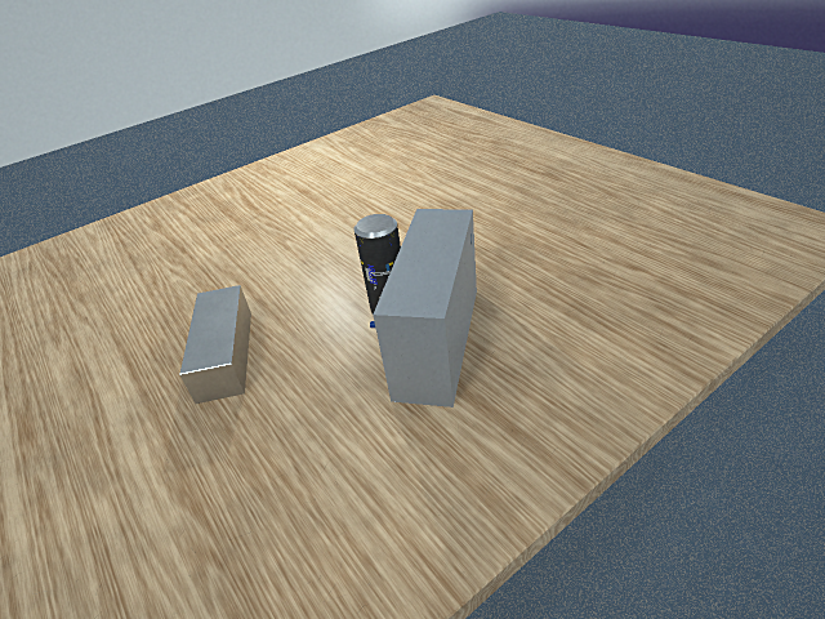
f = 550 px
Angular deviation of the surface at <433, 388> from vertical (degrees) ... 0°
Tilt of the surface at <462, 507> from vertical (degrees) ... 90°
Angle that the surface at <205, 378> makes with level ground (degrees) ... 90°
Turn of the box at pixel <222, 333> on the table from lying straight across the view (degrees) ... 80°
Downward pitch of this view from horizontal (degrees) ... 39°
